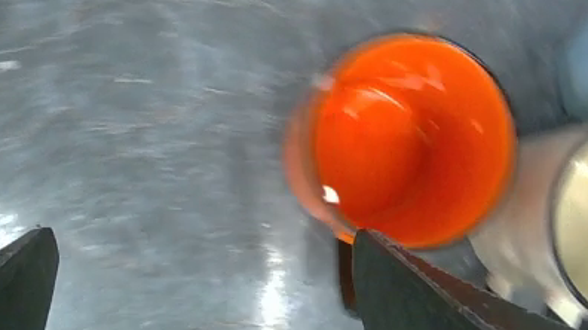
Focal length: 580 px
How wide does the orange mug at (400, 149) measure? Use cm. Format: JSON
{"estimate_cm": 8.9}
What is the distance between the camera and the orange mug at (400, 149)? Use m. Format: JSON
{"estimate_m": 0.311}
